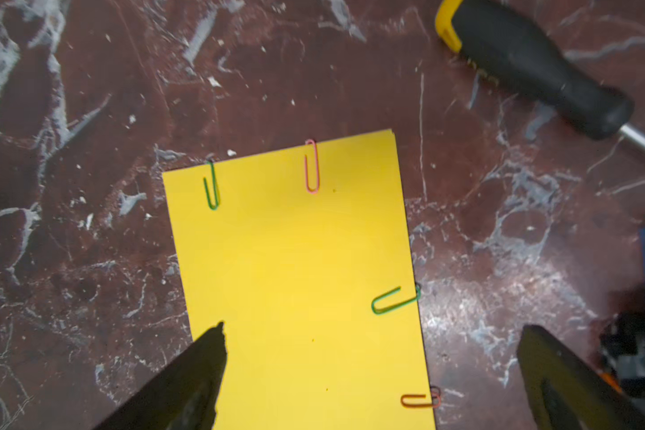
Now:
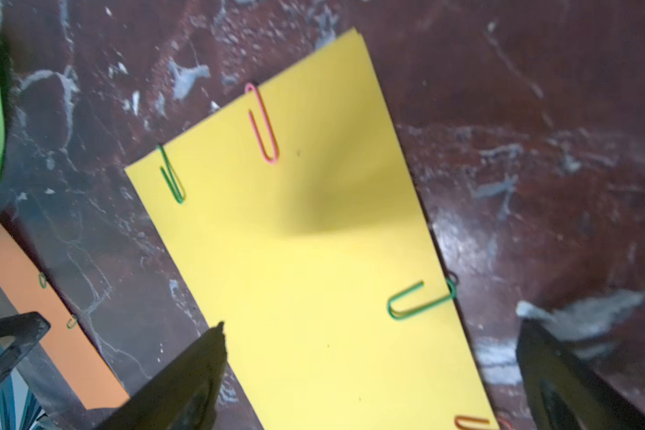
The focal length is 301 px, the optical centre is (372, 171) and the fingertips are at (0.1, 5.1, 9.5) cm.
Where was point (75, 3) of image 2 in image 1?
[53, 163]
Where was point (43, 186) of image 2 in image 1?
out of view
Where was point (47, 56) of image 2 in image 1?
[17, 198]
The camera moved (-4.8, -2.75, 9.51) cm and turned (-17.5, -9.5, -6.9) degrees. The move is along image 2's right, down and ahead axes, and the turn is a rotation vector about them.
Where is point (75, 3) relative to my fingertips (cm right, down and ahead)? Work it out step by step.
In image 1: (53, 163)
Lens distortion: small
Without the rotation = (53, 163) rotated by (17.5, 9.5, 6.9) degrees = (135, 42)
Shift in x = 135 - 75 = 60 px
Pixels from centre = 135 - 372 = -237 px
Depth = (focal length * move right - pixels from centre * move ahead) / shift = (301 * (-4.8) - (-237) * 9.51) / 60 = (-1444.8 - (-2253.87)) / 60 = 809.07 / 60 = 13.5 cm
Right of the camera ≈ -13.4 cm
Down from the camera ≈ -7.1 cm
From the fingertips = (right, down, depth) - fingertips = (-13.4, -7.1, 13.5) - (0.1, 5.1, 9.5) = (-13.5, -12.2, 4.0) cm
Is that point where the fingertips would close? no
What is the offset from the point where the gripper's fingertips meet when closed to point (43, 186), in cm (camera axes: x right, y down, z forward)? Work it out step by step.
In image 1: out of view, so can't triangulate
Depth ≈ 21.3 cm
Right of the camera = (x - centre x) * depth / focal length = (43 - 372) * 21.3 / 301 = -23.3 cm
Down from the camera = (y - centre y) * depth / focal length = (186 - 171) * 21.3 / 301 = 1.1 cm
From the fingertips = (right, down, depth) - fingertips = (-23.3, 1.1, 21.3) - (0.1, 5.1, 9.5) = (-23.4, -4.0, 11.8) cm
Is that point where the fingertips would close? no
